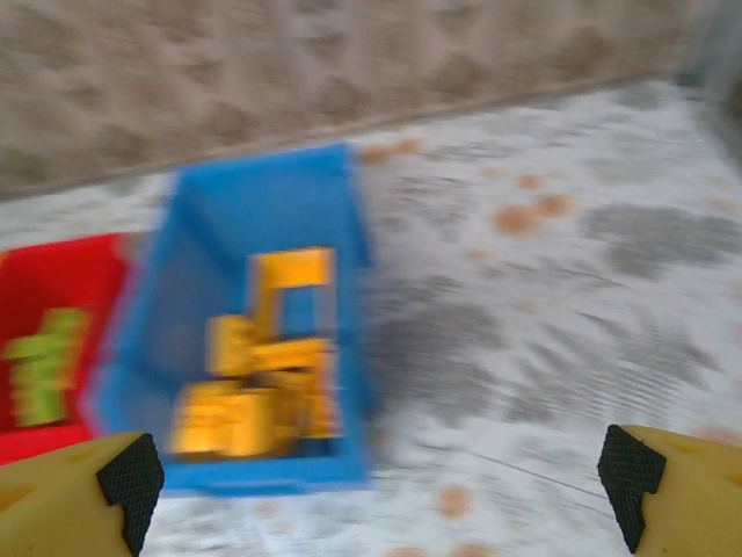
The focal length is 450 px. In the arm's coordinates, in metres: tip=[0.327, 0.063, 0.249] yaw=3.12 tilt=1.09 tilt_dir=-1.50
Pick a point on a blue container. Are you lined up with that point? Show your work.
Blue container: at (235, 209)
Where the gripper would land if lowered straight down: below the image
Error right in the image ≈ -0.151 m
Error up in the image ≈ 0.259 m
Image right, in the arm's axes = (cos(yaw), sin(yaw)) = (cos(3.12), sin(3.12)) = (-1.000, 0.022)
Image up, in the arm's axes = (-sin(yaw), cos(yaw)) = (-0.022, -1.000)
Move = error right * image right + error up * image up = -0.151 * (-1.000, 0.022) + 0.259 * (-0.022, -1.000) = (0.145, -0.262) m
Goal = tip + move = (0.327, 0.063) + (0.145, -0.262) = (0.472, -0.199) m
Distance to move = sqrt(0.145^2 + (-0.262)^2) = 0.299 m
Lined up (within 0.02 m)? 0.299 >= 0.02, so no
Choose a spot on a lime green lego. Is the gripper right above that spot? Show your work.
Lime green lego: at (44, 356)
Where the gripper would land if lowered straight down: below the image
Error right in the image ≈ -0.305 m
Error up in the image ≈ 0.142 m
Image right, in the arm's axes = (cos(yaw), sin(yaw)) = (cos(3.12), sin(3.12)) = (-1.000, 0.022)
Image up, in the arm's axes = (-sin(yaw), cos(yaw)) = (-0.022, -1.000)
Move = error right * image right + error up * image up = -0.305 * (-1.000, 0.022) + 0.142 * (-0.022, -1.000) = (0.302, -0.149) m
Goal = tip + move = (0.327, 0.063) + (0.302, -0.149) = (0.629, -0.086) m
Distance to move = sqrt(0.302^2 + (-0.149)^2) = 0.337 m
Lined up (within 0.02 m)? 0.337 >= 0.02, so no
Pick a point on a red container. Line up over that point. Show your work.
Red container: at (75, 273)
Where the gripper would land if lowered straight down: below the image
Error right in the image ≈ -0.314 m
Error up in the image ≈ 0.229 m
Image right, in the arm's axes = (cos(yaw), sin(yaw)) = (cos(3.12), sin(3.12)) = (-1.000, 0.022)
Image up, in the arm's axes = (-sin(yaw), cos(yaw)) = (-0.022, -1.000)
Move = error right * image right + error up * image up = -0.314 * (-1.000, 0.022) + 0.229 * (-0.022, -1.000) = (0.309, -0.236) m
Goal = tip + move = (0.327, 0.063) + (0.309, -0.236) = (0.636, -0.173) m
Distance to move = sqrt(0.309^2 + (-0.236)^2) = 0.389 m
Lined up before the move (within 0.02 m)? 0.389 >= 0.02, so no
